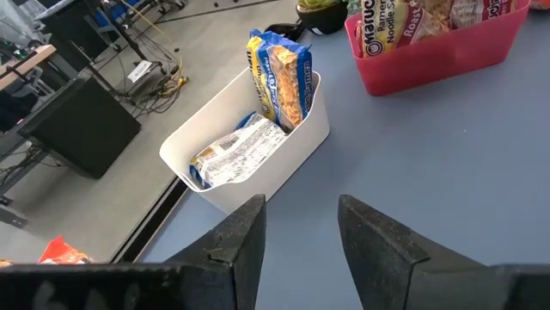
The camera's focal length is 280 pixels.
How far would the fingers have to move in a straight line to touch the silver packet at [236, 151]? Use metres. No need to be exact. -> approximately 0.26 meters
How far would the fingers have to move in a straight line to touch the blue-and-yellow packet at [279, 77]? Use metres. No need to be exact. -> approximately 0.24 meters
How far would the fingers have to move in a straight line to touch the white plastic bin at [292, 159]? Use metres. No need to be exact. -> approximately 0.23 meters
